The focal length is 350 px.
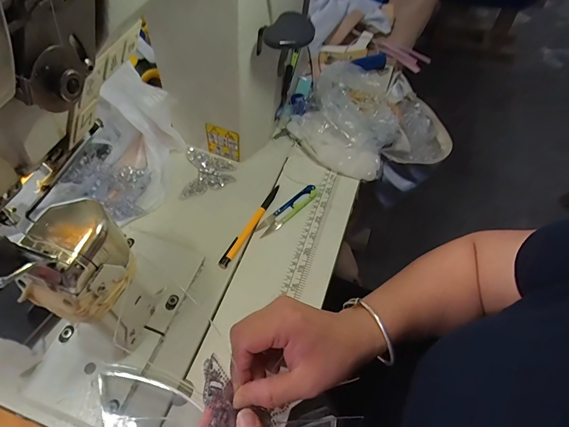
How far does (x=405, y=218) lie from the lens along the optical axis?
1733mm

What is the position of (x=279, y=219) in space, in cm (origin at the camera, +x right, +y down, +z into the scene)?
(-0.7, 0.8, 46.6)

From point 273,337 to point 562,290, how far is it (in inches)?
8.08

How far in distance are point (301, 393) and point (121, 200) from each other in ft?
1.079

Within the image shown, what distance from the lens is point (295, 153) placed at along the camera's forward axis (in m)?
0.535

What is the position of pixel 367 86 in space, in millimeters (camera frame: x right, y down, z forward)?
(127, -194, 532)

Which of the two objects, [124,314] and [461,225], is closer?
[124,314]

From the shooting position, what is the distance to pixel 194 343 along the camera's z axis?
385mm

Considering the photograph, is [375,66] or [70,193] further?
[375,66]

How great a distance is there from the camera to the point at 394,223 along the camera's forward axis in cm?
175.4

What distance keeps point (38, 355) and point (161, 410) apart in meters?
0.140

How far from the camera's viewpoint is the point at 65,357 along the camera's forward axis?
354 mm

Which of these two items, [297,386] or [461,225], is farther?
[461,225]

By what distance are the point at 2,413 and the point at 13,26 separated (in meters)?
0.379

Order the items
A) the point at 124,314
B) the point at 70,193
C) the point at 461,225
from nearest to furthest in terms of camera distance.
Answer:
the point at 124,314 < the point at 70,193 < the point at 461,225

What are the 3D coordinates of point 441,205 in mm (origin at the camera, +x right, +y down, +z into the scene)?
(751, -37, 1667)

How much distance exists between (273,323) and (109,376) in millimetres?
198

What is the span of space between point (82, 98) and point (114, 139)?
0.323 metres

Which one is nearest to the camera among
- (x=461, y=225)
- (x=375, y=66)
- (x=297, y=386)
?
(x=297, y=386)

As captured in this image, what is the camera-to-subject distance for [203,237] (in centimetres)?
44.7

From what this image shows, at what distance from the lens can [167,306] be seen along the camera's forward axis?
39.2 centimetres

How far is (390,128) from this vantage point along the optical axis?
46.6 cm

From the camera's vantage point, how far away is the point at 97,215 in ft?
0.852
